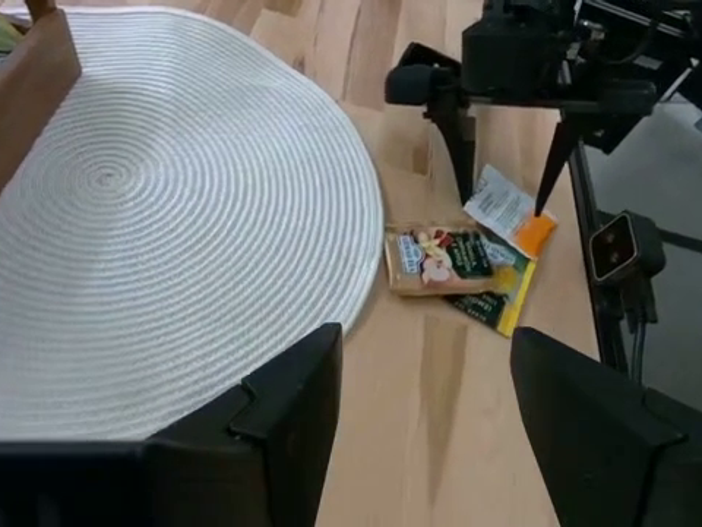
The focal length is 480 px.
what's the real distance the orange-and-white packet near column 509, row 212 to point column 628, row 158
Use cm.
approximately 181.4cm
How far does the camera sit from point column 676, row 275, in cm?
approximately 153.4cm
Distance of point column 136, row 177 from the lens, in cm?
approximately 32.7cm
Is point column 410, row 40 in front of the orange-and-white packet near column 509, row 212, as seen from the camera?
nope
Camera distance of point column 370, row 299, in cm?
approximately 31.0cm
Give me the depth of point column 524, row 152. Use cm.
approximately 42.3cm
